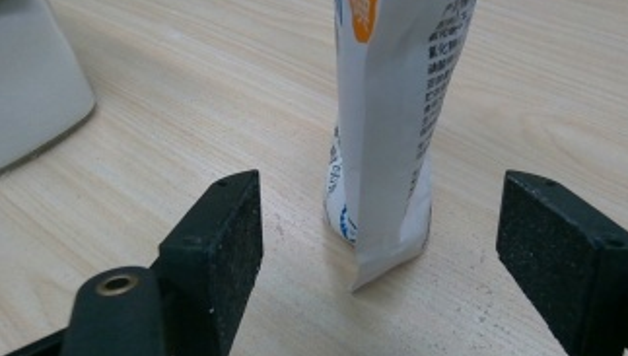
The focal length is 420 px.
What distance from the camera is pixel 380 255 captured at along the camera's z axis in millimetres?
130

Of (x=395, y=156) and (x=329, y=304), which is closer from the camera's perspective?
(x=395, y=156)

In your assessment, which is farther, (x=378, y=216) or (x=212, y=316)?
(x=378, y=216)

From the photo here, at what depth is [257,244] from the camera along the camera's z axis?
0.321ft

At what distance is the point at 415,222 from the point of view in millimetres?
136

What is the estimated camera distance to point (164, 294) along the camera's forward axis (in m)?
0.070

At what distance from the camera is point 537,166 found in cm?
18.8

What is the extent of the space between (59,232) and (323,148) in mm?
112

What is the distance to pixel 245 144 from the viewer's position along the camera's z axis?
200mm

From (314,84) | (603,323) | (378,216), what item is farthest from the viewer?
(314,84)

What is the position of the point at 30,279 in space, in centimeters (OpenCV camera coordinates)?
(-10.1, 3.6, 15.8)

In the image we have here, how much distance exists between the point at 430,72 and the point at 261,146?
0.131 metres

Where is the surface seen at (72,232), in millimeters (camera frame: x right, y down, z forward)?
(-93, 21, 171)

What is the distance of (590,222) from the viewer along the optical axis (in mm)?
71

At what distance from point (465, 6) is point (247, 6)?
23.9 centimetres

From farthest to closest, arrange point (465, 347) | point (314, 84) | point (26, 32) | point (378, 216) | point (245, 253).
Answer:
point (314, 84) → point (26, 32) → point (465, 347) → point (378, 216) → point (245, 253)

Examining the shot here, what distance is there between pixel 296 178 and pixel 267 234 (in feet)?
0.101

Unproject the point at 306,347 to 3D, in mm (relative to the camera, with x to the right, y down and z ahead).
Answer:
(-2, 55, 139)

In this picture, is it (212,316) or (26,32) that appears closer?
(212,316)

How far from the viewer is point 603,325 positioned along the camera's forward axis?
0.067 meters

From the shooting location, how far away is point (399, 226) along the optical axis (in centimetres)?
12.1

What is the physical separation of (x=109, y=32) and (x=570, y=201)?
0.888 feet

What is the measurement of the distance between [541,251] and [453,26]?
0.047m
